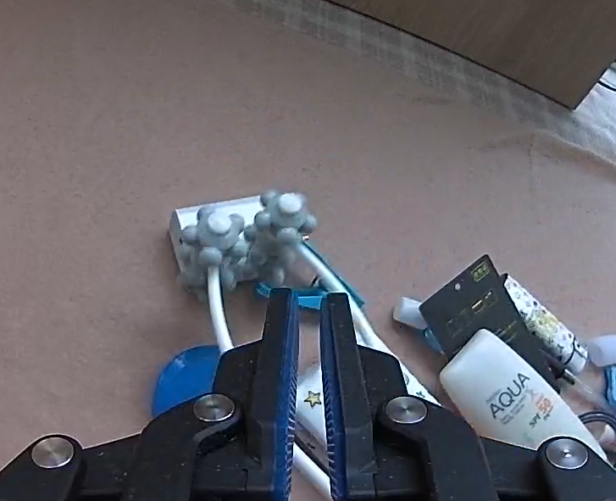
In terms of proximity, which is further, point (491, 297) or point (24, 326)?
point (491, 297)

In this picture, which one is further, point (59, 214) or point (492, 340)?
point (492, 340)

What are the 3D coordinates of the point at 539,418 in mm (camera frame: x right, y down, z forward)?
(116, 89, 238)

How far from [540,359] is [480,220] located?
10.0cm

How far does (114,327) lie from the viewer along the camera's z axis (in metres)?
0.214

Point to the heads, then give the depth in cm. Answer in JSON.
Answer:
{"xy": [246, 245], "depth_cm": 22.6}

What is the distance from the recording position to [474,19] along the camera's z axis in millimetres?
374

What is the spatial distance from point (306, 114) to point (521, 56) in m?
0.222

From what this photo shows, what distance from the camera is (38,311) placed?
0.666 ft

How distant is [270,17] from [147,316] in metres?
0.226

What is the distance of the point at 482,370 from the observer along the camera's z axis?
24.3cm

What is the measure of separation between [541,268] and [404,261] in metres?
0.112

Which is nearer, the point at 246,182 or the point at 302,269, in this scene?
the point at 302,269

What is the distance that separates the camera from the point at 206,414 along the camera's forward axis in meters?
0.081

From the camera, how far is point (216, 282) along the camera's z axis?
22.0 cm

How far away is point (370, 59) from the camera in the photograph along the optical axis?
0.349 metres

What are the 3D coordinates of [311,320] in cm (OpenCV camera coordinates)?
(0.2, 3.3, 24.6)

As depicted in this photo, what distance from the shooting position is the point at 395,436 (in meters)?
0.078
